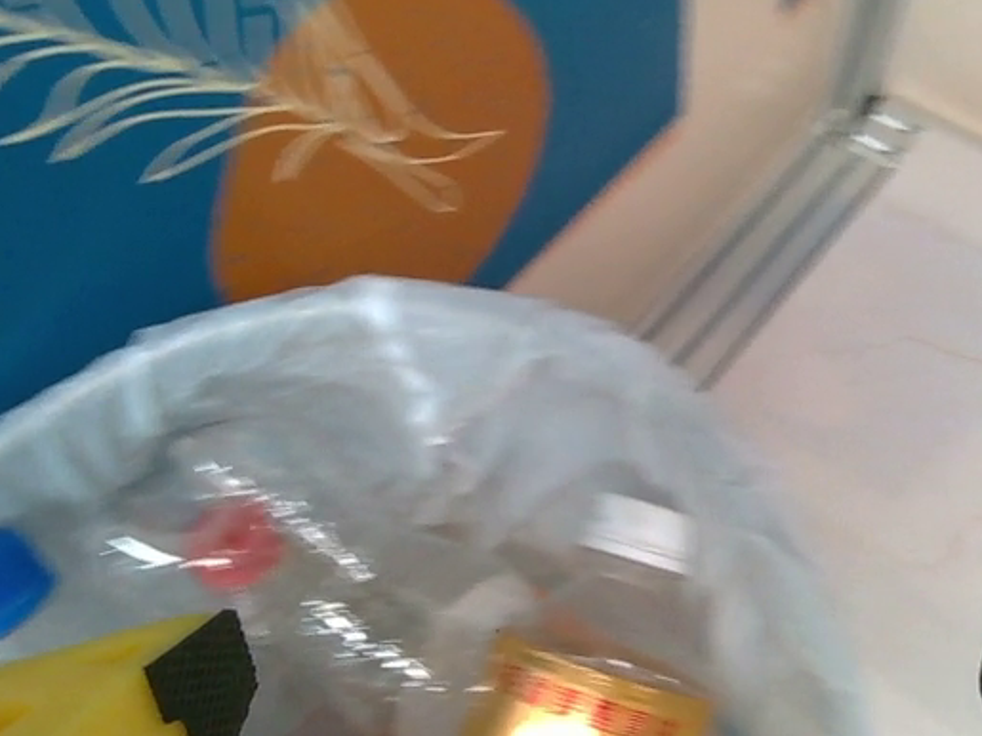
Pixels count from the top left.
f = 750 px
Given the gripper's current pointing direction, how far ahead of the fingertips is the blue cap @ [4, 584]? 0.079 meters or so.
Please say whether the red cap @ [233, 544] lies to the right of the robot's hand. no
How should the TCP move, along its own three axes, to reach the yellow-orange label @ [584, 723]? Move 0.006 meters left, 0.087 meters down and 0.059 meters forward.
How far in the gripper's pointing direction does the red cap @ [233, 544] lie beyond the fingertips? About 0.133 meters along the axis.
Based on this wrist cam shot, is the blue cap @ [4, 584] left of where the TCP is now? yes
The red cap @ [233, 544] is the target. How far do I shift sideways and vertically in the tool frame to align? The in-plane displacement from the gripper axis to the red cap @ [233, 544] amounts to 0.128 meters left and 0.092 meters down.
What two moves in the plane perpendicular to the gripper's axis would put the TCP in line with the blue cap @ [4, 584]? Aligning the claw with the blue cap @ [4, 584] in the gripper frame takes 0.156 meters left and 0.062 meters down.
